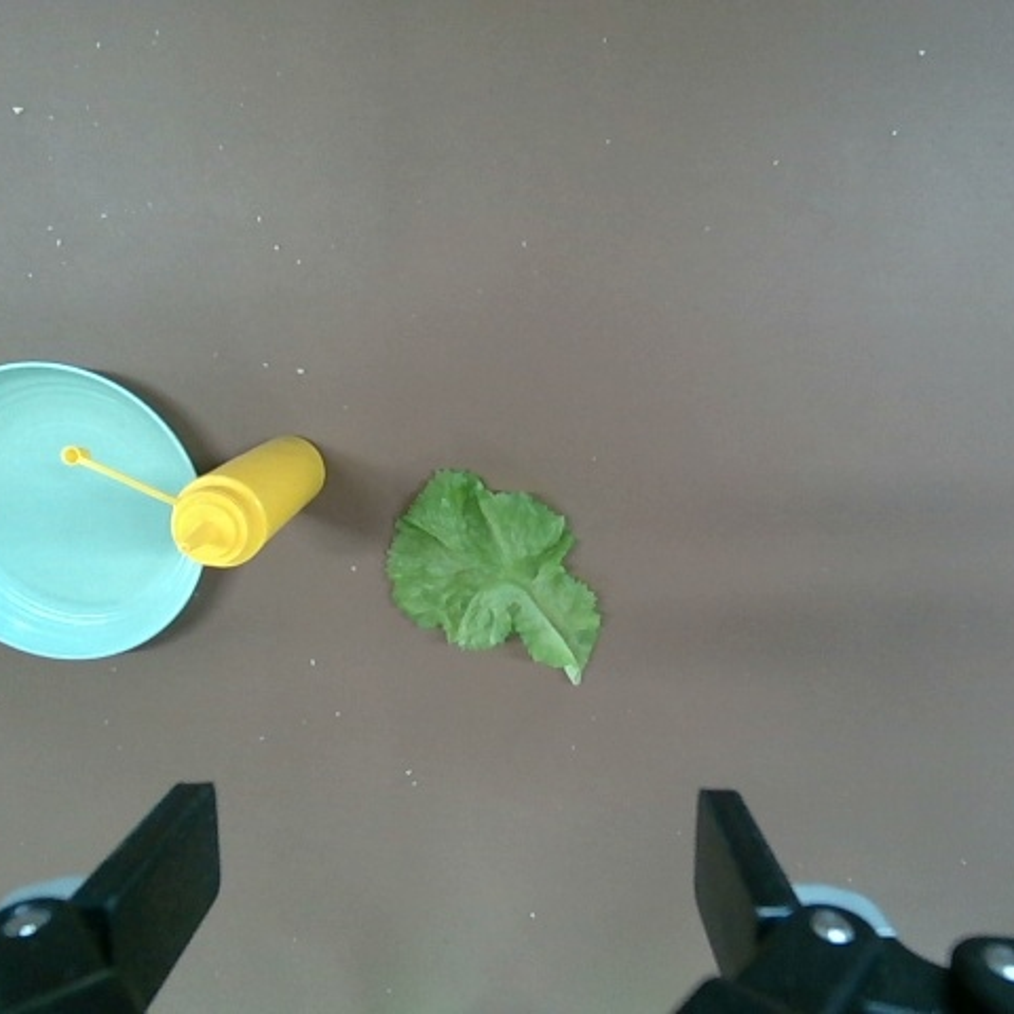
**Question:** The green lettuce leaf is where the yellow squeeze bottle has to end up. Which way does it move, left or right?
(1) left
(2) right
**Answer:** 2

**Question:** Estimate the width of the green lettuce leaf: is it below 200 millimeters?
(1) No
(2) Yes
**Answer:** 2

